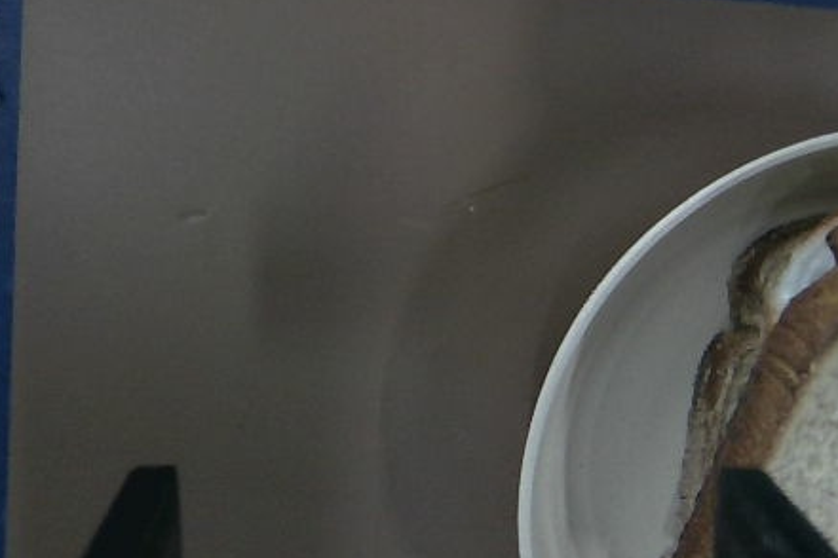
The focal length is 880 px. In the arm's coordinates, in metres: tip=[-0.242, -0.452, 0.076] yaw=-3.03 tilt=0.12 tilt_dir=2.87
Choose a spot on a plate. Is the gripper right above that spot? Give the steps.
Plate: pixel (609, 422)
Spot straight below the gripper: (381, 334)
Offset right in the picture ≈ 0.063 m
Offset up in the picture ≈ -0.027 m
Picture right, in the arm's axes = (cos(yaw), sin(yaw)) = (cos(-3.03), sin(-3.03)) = (-0.994, -0.111)
Picture up, in the arm's axes = (-sin(yaw), cos(yaw)) = (0.111, -0.994)
Move = offset right × picture right + offset up × picture up = 0.063 × (-0.994, -0.111) + (-0.027) × (0.111, -0.994) = (-0.066, 0.020) m
Target = tip + move = (-0.242, -0.452) + (-0.066, 0.020) = (-0.308, -0.432) m
Distance to move = √((-0.066)² + 0.020²) = 0.069 m
Lined up (within 0.02 m)? 0.069 ≥ 0.02, so no
